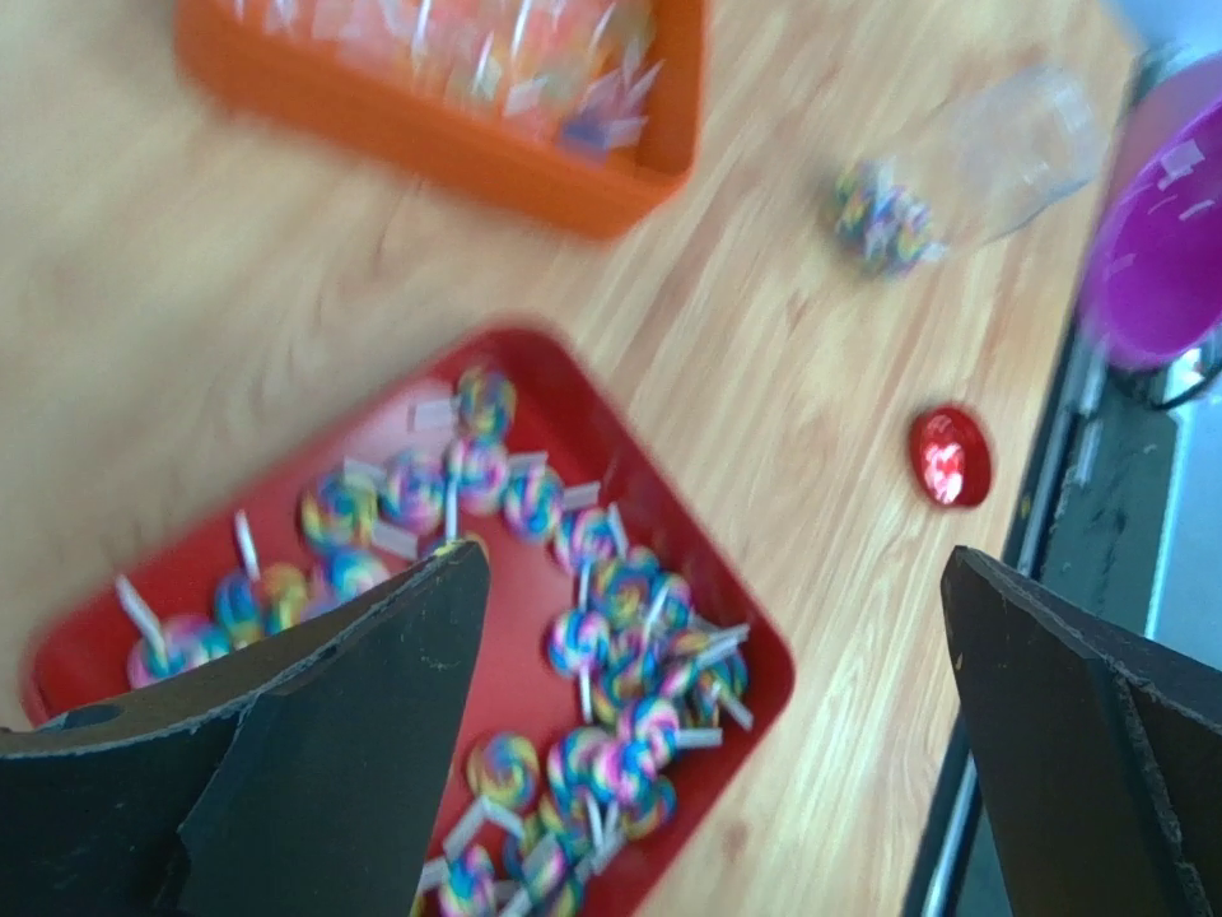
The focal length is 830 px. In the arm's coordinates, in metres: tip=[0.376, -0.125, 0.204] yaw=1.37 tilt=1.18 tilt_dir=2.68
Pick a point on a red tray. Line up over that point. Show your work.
Red tray: at (85, 660)
Where the gripper would land: (435, 612)
Error right in the image ≈ -0.104 m
Error up in the image ≈ -0.019 m
Image right, in the arm's axes = (cos(yaw), sin(yaw)) = (cos(1.37), sin(1.37)) = (0.199, 0.980)
Image up, in the arm's axes = (-sin(yaw), cos(yaw)) = (-0.980, 0.199)
Move = error right · image right + error up · image up = -0.104 · (0.199, 0.980) + (-0.019) · (-0.980, 0.199) = (-0.002, -0.106) m
New position = tip + move = (0.376, -0.125) + (-0.002, -0.106) = (0.374, -0.231) m
Distance to move = √((-0.002)² + (-0.106)²) = 0.106 m
Already lined up (within 0.02 m)? 0.106 ≥ 0.02, so no
